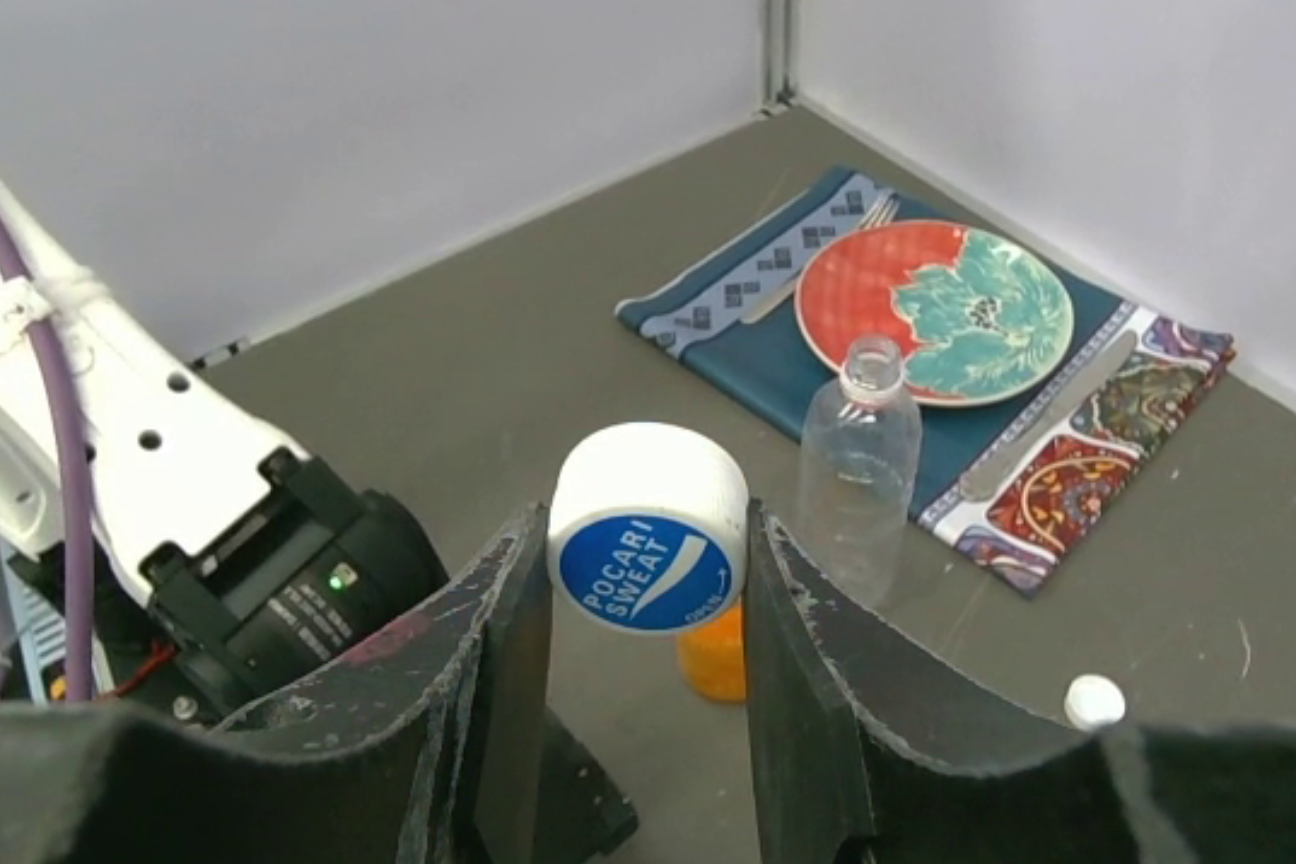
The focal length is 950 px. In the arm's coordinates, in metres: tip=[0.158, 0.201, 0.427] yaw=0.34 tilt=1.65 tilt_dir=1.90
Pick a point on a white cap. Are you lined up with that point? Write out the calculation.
White cap: at (648, 527)
Going straight down, the gripper lands at: (651, 527)
Offset right in the picture ≈ 0.001 m
Offset up in the picture ≈ -0.013 m
Picture right, in the arm's axes = (cos(yaw), sin(yaw)) = (cos(0.34), sin(0.34)) = (0.943, 0.333)
Picture up, in the arm's axes = (-sin(yaw), cos(yaw)) = (-0.333, 0.943)
Move = offset right · picture right + offset up · picture up = 0.001 · (0.943, 0.333) + (-0.013) · (-0.333, 0.943) = (0.005, -0.012) m
New position = tip + move = (0.158, 0.201) + (0.005, -0.012) = (0.163, 0.189) m
Distance to move = √(0.005² + (-0.012)²) = 0.013 m
Lined up (within 0.02 m)? 0.013 < 0.02, so yes
